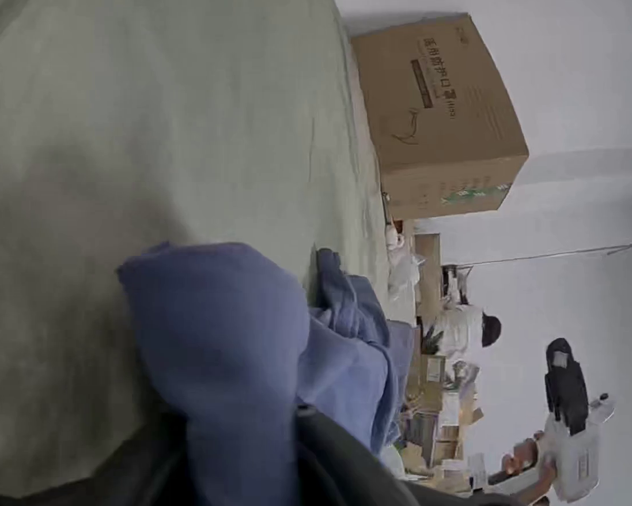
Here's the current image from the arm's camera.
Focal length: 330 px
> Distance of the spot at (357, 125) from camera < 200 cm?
yep
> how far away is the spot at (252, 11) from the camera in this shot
~21.0 cm
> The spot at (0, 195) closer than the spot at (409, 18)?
yep
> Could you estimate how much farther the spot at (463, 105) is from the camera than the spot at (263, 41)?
~71.6 cm
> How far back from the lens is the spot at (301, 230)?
~25.0 cm
